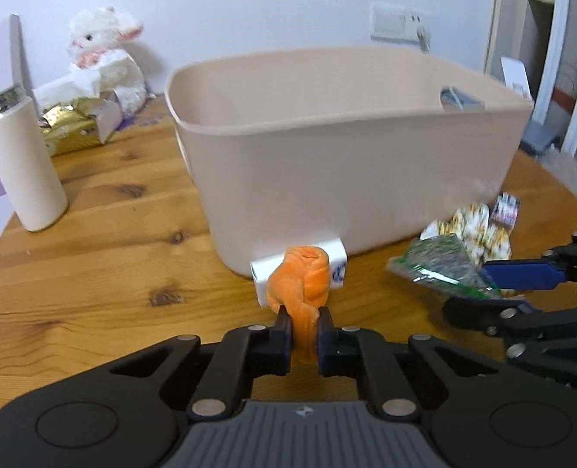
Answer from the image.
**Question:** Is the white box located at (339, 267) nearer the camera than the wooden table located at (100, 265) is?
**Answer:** Yes

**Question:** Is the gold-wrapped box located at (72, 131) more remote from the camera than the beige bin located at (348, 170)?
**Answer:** Yes

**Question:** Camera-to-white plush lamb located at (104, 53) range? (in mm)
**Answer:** 437

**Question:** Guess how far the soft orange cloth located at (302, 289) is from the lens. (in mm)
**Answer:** 138

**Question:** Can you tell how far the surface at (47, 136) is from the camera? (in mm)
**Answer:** 396

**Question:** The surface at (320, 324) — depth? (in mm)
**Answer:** 116

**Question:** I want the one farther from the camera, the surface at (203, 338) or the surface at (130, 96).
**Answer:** surface at (130, 96)

